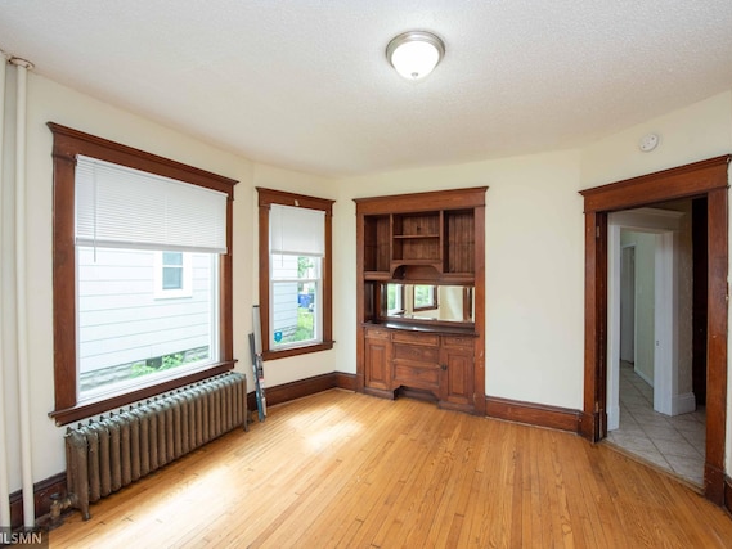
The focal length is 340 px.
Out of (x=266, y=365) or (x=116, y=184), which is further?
(x=266, y=365)

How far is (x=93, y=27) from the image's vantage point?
171cm

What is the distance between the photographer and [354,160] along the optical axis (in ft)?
11.9

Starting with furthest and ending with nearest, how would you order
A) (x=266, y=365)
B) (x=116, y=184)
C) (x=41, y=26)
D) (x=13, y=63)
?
1. (x=266, y=365)
2. (x=116, y=184)
3. (x=13, y=63)
4. (x=41, y=26)

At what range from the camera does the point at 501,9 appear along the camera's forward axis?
4.92ft

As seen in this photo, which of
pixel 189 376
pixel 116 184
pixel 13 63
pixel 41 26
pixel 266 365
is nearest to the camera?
pixel 41 26

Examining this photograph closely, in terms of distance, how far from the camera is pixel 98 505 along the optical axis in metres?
2.29

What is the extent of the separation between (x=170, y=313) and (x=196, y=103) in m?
1.79

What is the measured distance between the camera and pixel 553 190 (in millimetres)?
3278

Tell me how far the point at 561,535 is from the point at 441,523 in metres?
0.70

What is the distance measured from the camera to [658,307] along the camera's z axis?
3664 millimetres

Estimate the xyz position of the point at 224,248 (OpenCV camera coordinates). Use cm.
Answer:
(-139, -26, 338)

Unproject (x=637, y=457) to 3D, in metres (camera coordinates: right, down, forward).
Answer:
(2.29, 1.54, 2.76)

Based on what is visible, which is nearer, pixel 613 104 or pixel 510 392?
pixel 613 104

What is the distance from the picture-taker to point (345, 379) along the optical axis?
442cm

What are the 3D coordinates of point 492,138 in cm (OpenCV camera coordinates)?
(113, -122, 297)

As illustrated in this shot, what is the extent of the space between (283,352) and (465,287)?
7.43ft

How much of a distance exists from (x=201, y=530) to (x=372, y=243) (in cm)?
327

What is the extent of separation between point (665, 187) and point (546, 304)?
1.37 metres

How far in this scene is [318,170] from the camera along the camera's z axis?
4.02m

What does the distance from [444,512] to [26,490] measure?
2555 mm

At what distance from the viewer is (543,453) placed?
2854mm

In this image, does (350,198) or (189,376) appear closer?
(189,376)
